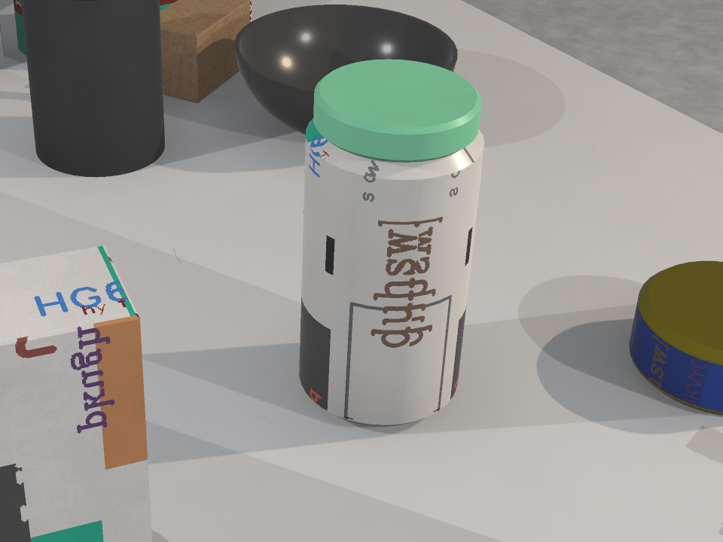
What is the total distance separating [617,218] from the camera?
0.735m

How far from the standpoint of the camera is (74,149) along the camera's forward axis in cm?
73.7

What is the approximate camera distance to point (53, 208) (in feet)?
2.343

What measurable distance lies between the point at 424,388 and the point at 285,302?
11.6 cm

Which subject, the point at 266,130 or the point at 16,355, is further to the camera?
the point at 266,130

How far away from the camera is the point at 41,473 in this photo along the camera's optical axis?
0.360 meters

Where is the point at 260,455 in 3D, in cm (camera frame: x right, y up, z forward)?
(-4.3, -7.9, 55.2)

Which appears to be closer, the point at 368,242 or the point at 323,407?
the point at 368,242

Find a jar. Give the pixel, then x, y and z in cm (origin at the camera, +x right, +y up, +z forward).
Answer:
[388, 239], at (1.1, 1.3, 51.1)

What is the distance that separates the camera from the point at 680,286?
61.4cm

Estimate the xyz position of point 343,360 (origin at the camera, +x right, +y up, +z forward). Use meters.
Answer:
(-0.008, -0.038, 0.549)

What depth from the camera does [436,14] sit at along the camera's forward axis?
98.0 cm

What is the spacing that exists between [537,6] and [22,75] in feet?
7.988

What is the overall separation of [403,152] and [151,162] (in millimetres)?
303

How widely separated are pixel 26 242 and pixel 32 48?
113 mm

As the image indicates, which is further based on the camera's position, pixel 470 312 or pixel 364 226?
pixel 470 312

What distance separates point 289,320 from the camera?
0.636 metres

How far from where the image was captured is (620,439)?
22.51 inches
